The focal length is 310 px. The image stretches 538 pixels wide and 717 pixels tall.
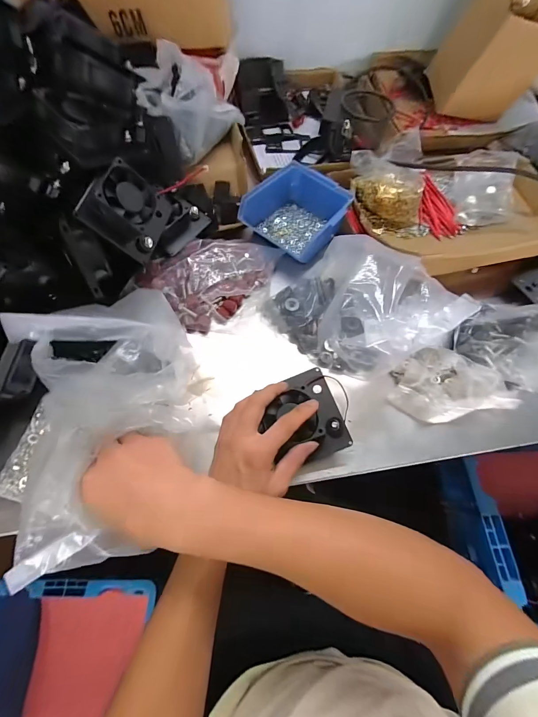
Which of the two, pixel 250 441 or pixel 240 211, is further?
pixel 240 211

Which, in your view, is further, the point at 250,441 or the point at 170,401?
the point at 170,401

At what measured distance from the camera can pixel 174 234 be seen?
1.426ft

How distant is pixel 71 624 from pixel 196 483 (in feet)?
3.377

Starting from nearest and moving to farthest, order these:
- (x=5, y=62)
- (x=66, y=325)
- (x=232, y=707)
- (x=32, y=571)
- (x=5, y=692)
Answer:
(x=66, y=325) < (x=32, y=571) < (x=5, y=62) < (x=232, y=707) < (x=5, y=692)

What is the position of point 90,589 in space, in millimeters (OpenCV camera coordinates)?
(-400, 517, 684)

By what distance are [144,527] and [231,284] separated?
11.99 inches

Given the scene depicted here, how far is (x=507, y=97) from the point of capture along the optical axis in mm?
592

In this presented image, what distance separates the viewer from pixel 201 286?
40.8cm

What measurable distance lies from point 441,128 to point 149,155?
1.938 feet

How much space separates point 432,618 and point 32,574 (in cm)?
30.6

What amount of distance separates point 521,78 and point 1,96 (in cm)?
80.8

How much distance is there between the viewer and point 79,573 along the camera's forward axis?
2.269 feet

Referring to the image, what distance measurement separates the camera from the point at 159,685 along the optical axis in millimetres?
258

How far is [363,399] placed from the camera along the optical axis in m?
0.397

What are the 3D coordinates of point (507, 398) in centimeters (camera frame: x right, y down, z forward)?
(29.2, 4.9, 37.6)

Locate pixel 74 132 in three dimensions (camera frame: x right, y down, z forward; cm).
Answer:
(-19.8, -23.0, 31.2)

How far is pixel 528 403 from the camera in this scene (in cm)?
40.2

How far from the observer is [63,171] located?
0.333m

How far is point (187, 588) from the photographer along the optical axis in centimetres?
27.9

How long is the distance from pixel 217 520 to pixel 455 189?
65.0cm

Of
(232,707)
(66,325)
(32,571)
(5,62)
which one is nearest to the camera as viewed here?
(66,325)

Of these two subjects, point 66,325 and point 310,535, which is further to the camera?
point 310,535
